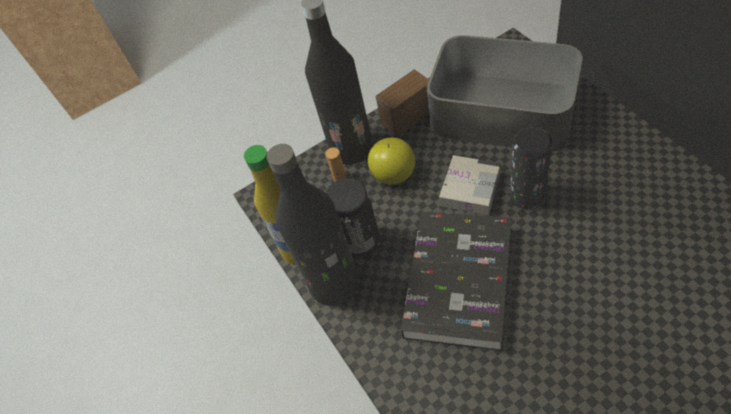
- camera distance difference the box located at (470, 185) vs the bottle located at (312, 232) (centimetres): 20.5
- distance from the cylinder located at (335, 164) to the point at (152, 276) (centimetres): 134.8
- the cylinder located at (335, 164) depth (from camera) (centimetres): 98.7
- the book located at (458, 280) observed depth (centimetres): 86.1
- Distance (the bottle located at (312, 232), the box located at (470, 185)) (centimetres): 31.1
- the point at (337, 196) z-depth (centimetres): 85.6
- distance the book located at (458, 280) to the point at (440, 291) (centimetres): 2.9
